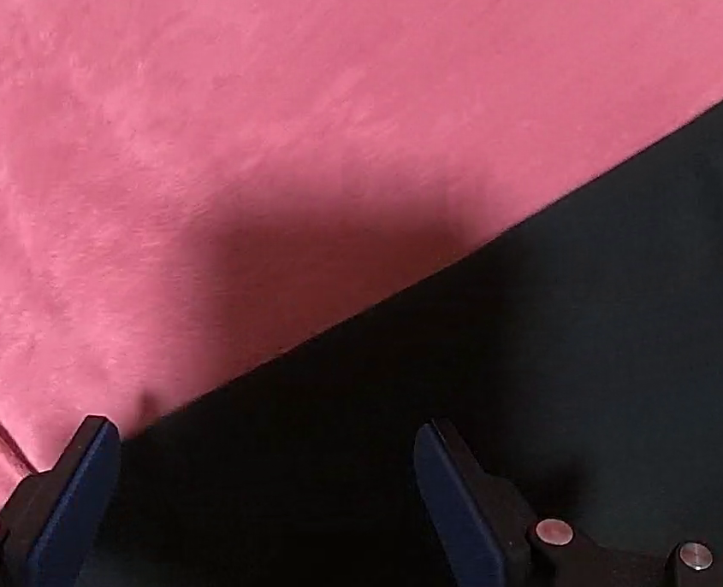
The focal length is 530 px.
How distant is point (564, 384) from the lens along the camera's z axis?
0.455 feet

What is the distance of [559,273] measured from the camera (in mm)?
141

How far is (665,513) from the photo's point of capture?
13.5cm

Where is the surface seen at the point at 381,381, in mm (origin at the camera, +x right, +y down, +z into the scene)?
(6, 23, 140)

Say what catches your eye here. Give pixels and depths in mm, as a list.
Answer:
- pink bed cover (183, 28): 151 mm
- black pants (568, 329): 140 mm

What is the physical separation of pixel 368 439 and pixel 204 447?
0.046 metres

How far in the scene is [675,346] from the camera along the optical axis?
13.9 cm

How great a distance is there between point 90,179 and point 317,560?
134 mm

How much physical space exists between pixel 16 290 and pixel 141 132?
66 millimetres

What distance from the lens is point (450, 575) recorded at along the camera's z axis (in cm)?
13.5

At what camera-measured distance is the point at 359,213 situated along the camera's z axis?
5.66 inches

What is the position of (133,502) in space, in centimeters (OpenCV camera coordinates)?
(-6.5, 6.3, 13.6)

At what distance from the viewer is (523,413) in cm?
13.8

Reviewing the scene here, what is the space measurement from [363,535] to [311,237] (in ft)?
0.276

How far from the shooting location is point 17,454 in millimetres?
138
